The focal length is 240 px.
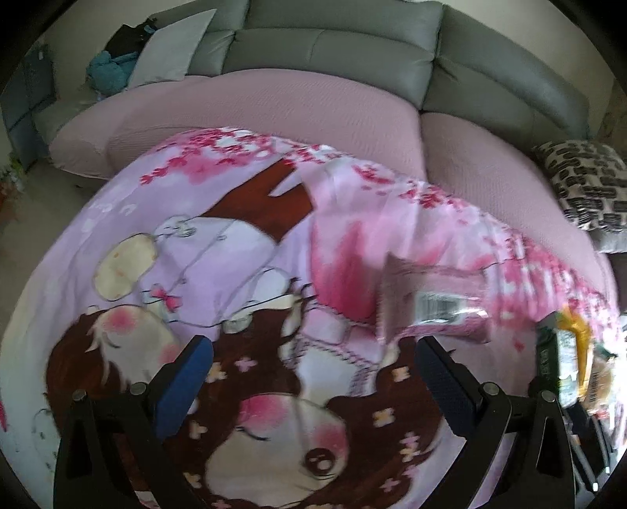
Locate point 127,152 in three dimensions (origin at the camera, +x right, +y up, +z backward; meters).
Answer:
(-0.458, 0.290, -0.409)

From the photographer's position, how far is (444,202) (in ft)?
0.803

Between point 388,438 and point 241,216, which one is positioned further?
point 241,216

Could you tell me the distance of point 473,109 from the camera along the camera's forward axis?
1.760ft

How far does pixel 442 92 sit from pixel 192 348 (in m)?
0.930

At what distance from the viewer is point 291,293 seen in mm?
162

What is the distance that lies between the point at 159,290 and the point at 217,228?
0.067 m

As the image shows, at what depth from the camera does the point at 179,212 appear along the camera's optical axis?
7.39 inches

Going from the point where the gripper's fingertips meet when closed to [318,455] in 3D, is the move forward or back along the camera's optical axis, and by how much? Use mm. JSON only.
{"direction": "back", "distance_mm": 19}

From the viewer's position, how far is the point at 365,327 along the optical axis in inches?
6.24

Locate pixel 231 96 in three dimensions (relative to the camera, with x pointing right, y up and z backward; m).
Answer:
(-0.186, 0.398, -0.425)

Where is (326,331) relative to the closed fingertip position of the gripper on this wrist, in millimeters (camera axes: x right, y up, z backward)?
(10, -6, -23)

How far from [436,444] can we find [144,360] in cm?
20.4

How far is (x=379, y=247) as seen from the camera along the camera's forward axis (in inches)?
7.62

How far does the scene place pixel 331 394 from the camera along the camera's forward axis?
0.437 ft

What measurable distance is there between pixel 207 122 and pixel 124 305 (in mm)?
374

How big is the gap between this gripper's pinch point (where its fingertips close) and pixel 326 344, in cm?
2.5

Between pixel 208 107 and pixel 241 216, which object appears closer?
pixel 241 216

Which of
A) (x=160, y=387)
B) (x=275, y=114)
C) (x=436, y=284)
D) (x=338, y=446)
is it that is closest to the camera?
(x=160, y=387)

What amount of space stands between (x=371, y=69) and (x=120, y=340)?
90.3 centimetres

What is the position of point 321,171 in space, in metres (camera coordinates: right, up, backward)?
(0.010, 0.105, -0.243)

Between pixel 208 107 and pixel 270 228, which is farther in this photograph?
pixel 208 107

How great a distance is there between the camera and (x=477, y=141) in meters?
0.442

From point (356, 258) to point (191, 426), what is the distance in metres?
0.167

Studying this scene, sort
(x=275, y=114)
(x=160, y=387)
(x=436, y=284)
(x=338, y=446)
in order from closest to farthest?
(x=160, y=387) < (x=338, y=446) < (x=436, y=284) < (x=275, y=114)

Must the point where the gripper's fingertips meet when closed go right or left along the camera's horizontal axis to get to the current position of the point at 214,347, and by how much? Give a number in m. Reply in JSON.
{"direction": "left", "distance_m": 0.062}

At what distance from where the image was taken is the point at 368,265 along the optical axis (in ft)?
0.597
